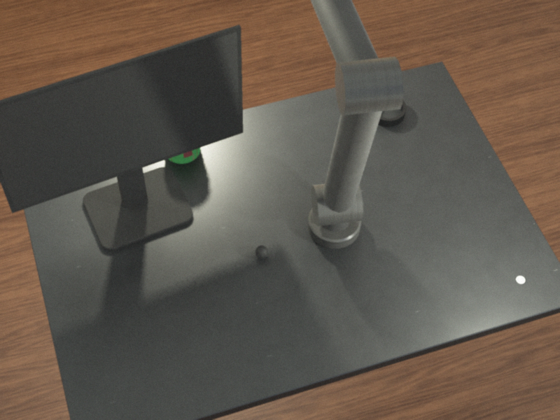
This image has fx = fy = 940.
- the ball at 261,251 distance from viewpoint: 2.07 metres
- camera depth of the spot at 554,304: 2.04 metres
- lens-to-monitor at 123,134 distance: 1.93 metres
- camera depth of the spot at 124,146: 1.96 metres
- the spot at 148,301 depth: 2.02 metres
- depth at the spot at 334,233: 2.09 metres
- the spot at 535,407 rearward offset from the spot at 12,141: 1.04 metres
